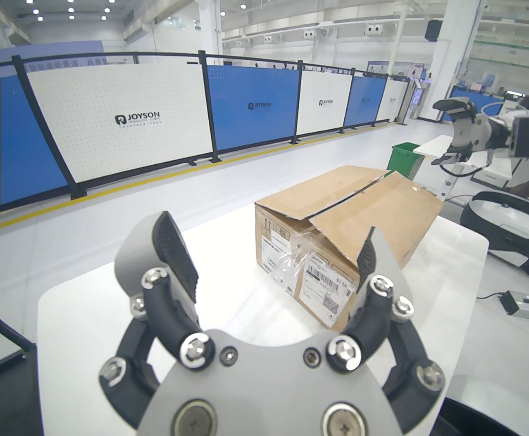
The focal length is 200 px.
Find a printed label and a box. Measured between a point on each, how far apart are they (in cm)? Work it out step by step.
Printed label: at (325, 292), depth ≈ 29.9 cm
Box: at (322, 253), depth ≈ 27.4 cm
Difference across the image ≈ 6.6 cm
Depth difference = 29.9 − 27.4 = 2.5 cm
Distance = √(difference across the image² + depth difference²) = √(6.6² + 2.5²) = 7.1 cm
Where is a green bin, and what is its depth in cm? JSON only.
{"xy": [405, 161], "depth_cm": 182.1}
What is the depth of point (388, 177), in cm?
41.2
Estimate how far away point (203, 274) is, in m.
0.429
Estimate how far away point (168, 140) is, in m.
2.078
